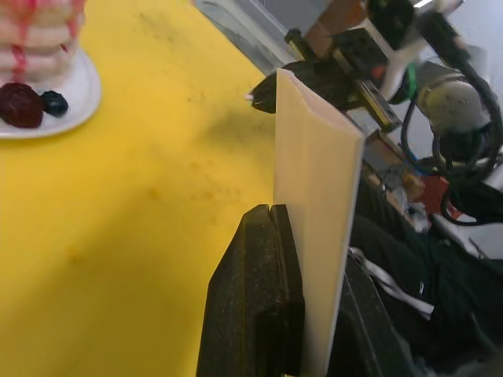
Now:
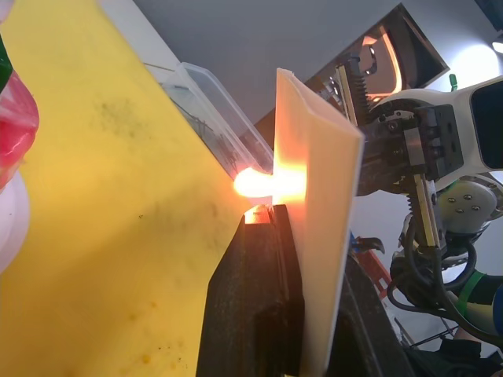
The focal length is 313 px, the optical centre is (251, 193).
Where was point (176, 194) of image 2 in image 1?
[218, 87]
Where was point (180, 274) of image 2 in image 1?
[230, 145]
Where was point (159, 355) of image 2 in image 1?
[220, 195]
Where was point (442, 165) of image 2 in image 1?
moved
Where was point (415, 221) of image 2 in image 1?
moved
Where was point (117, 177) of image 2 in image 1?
[164, 70]
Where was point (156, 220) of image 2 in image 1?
[203, 104]
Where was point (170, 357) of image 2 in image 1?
[229, 198]
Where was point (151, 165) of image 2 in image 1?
[192, 63]
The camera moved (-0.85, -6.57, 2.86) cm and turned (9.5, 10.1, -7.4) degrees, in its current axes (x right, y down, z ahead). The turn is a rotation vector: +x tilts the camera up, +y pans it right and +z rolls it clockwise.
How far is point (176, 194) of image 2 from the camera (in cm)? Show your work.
In image 1: (218, 87)
Lens distortion: small
Without the rotation = (218, 87) rotated by (-9.5, -10.1, 7.4) degrees = (174, 133)
Shift in y = 133 - 194 = -61 px
Pixels from centre = 133 - 193 = -60 px
Depth = (focal length * move down - pixels from centre * move ahead) / shift = (313 * (-6.57) - (-60) * 2.86) / (-61) = (-2056.41 - (-171.6)) / (-61) = -1884.81 / (-61) = 30.9 cm
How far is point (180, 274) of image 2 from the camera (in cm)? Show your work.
In image 1: (230, 145)
Lens distortion: small
Without the rotation = (230, 145) rotated by (-9.5, -10.1, 7.4) degrees = (177, 191)
Shift in y = 191 - 274 = -83 px
Pixels from centre = 191 - 193 = -2 px
Depth = (focal length * move down - pixels from centre * move ahead) / shift = (313 * (-6.57) - (-2) * 2.86) / (-83) = (-2056.41 - (-5.72)) / (-83) = -2050.69 / (-83) = 24.7 cm
